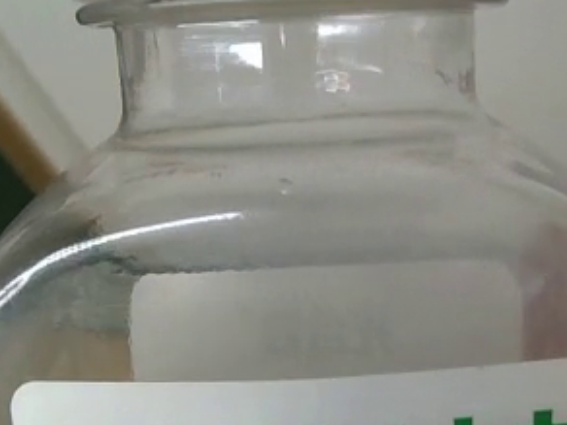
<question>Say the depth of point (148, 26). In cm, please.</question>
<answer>6.7cm</answer>
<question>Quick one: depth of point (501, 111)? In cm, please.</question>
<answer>55.7cm</answer>
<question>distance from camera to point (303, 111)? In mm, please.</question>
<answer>66mm</answer>
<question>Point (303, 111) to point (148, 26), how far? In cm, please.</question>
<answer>1.5cm</answer>
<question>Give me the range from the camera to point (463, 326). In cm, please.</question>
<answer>5.8cm</answer>
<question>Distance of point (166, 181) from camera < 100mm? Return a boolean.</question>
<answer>True</answer>
